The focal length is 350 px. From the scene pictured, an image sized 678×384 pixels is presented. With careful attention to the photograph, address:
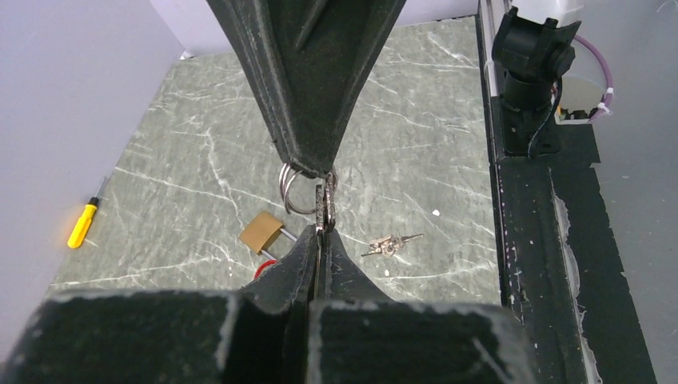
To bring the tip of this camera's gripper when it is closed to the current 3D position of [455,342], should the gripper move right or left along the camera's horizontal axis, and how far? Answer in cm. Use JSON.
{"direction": "right", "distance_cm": 1.7}

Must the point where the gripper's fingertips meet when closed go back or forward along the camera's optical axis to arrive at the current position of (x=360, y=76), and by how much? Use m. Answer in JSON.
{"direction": "back", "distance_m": 0.039}

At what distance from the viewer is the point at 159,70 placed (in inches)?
32.22

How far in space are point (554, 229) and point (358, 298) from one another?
43.0 centimetres

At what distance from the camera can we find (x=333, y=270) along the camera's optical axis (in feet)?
0.313

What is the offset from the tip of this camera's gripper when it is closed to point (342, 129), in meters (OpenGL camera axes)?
(0.007, 0.038, 0.042)

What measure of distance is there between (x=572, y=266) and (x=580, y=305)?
0.142ft

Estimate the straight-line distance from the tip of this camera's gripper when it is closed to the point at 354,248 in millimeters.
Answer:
332

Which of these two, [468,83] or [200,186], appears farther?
[200,186]

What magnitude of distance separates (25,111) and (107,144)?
0.486 ft

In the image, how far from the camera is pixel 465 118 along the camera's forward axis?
1.767 ft

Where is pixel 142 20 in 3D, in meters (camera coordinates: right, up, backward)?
(-0.439, 0.390, -0.767)

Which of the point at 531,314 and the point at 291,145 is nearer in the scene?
the point at 291,145

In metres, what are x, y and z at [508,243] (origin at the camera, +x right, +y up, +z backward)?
(0.210, -0.061, -0.424)

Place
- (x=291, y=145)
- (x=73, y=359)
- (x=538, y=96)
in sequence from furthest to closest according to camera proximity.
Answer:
1. (x=538, y=96)
2. (x=291, y=145)
3. (x=73, y=359)

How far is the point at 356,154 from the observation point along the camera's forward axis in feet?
1.828

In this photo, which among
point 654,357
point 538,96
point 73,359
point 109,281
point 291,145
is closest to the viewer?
point 73,359

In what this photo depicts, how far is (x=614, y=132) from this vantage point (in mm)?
459

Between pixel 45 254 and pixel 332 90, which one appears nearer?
pixel 332 90

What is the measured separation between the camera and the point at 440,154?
0.517 metres

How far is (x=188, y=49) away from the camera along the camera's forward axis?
88.6 centimetres

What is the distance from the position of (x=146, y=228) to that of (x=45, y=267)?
18.0 centimetres

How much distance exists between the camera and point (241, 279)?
49.5 cm

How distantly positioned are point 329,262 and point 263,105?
0.167 feet

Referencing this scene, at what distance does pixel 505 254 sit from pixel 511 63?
0.238m

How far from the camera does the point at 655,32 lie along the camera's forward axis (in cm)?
52.6

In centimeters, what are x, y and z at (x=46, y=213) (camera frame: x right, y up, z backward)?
(-49.8, -3.2, -58.2)
